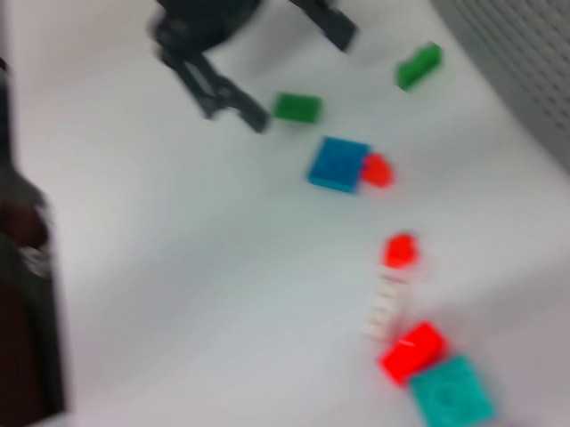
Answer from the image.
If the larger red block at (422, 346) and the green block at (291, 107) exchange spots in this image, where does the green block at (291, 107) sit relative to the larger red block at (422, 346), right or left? right
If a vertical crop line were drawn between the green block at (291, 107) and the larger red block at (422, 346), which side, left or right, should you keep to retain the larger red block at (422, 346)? right
